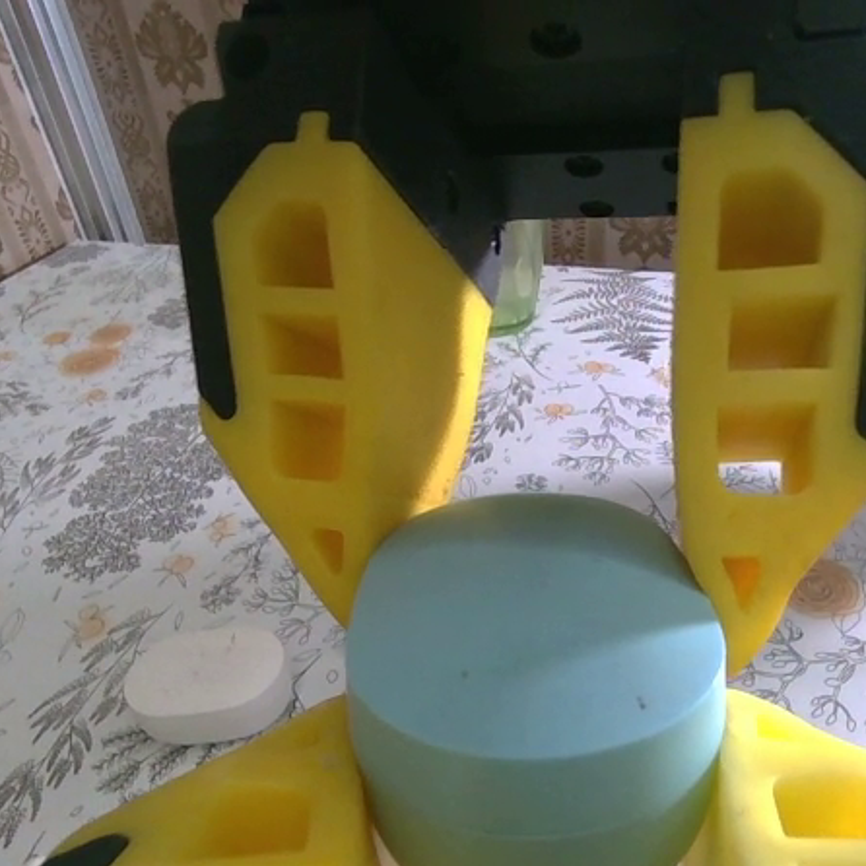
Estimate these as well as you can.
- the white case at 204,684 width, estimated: 5.9 cm
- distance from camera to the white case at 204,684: 27.9 cm
